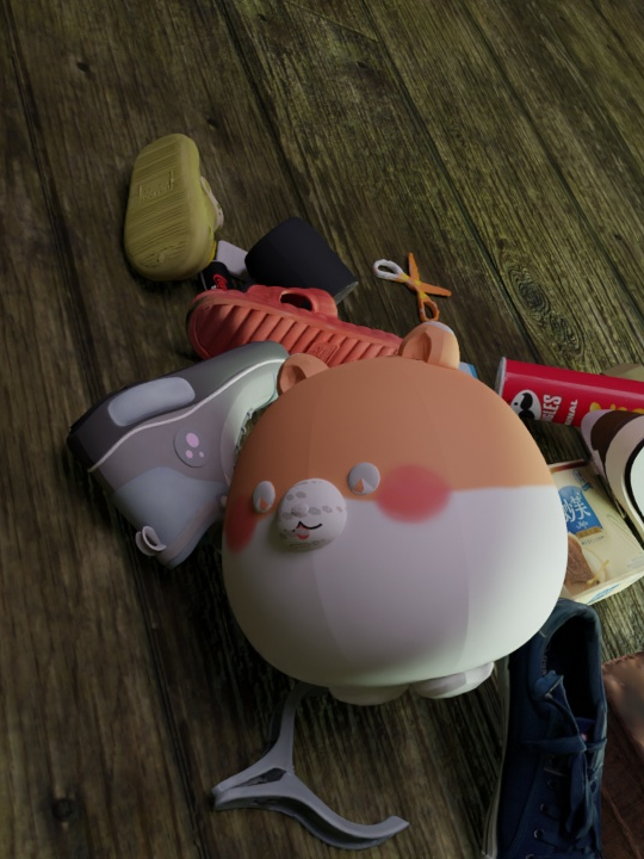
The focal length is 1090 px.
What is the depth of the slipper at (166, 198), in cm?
111.4
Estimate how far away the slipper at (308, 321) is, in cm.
108.8
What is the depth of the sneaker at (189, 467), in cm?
94.4
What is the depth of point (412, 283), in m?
1.37
